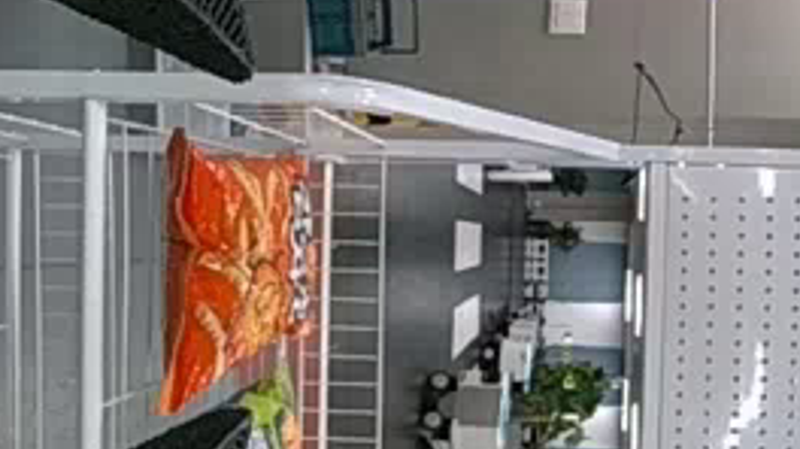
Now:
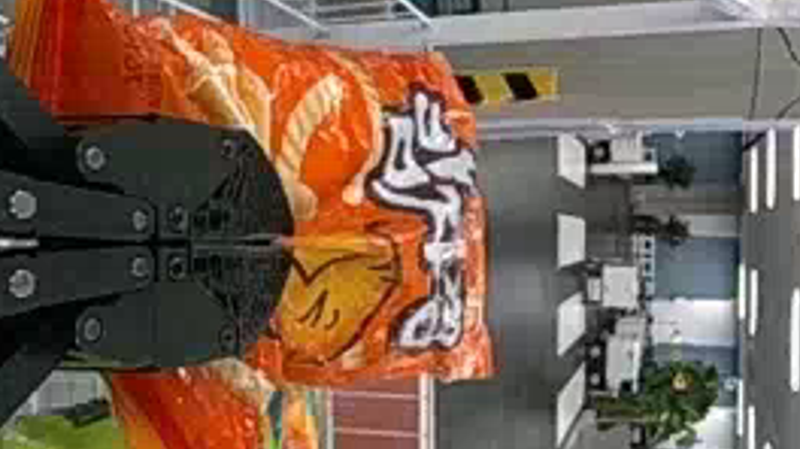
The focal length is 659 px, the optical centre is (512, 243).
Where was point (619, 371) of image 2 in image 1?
[512, 373]
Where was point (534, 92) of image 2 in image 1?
hidden
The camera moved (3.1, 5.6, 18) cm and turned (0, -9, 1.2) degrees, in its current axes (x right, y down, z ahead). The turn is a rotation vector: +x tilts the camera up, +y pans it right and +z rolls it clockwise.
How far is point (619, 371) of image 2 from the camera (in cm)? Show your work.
Same point in image 1: (512, 373)
Lens distortion: small
Corrected for the turn = (512, 373) rotated by (0, 9, -1.2) degrees = (619, 374)
Disparity in y = 374 - 371 = 3 px, too small to triangulate
Estimated depth ≈ 800.2 cm
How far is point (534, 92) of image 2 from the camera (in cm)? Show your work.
Same point in image 1: hidden, so can't triangulate
Estimated depth ≈ 207.7 cm
